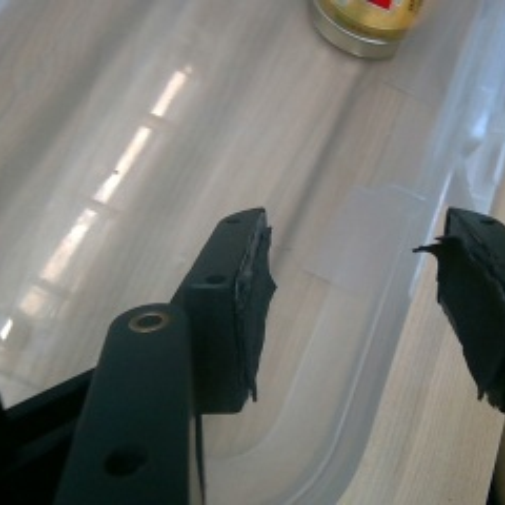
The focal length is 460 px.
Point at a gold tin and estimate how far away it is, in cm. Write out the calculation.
Location: (362, 26)
Edge pixels: (318, 29), (407, 29)
Apparent span = 407 - 318 = 89 px
Physical span ~ 4.7 cm
Distance from the camera = focal length * physical span / apparent span = 460 * 4.7 / 89 = 24.3 cm
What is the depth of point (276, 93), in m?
0.242
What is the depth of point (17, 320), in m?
0.188
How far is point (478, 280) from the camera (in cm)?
9.2
